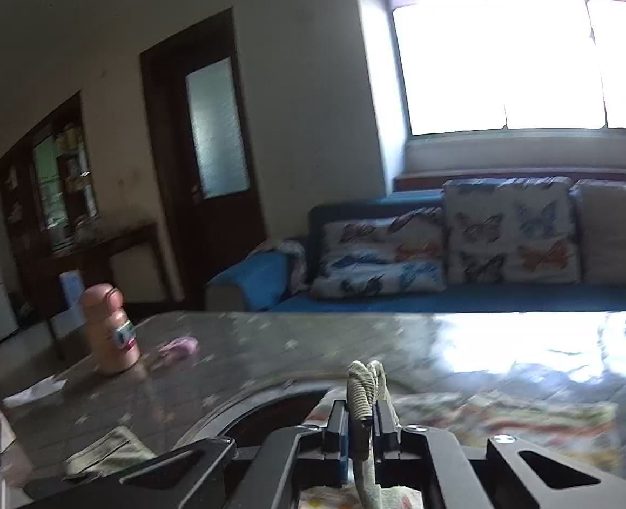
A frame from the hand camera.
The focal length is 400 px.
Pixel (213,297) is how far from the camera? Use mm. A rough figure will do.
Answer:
1655
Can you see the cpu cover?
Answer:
no
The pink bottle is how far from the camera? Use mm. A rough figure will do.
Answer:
622
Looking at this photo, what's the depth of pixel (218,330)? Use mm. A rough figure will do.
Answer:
742
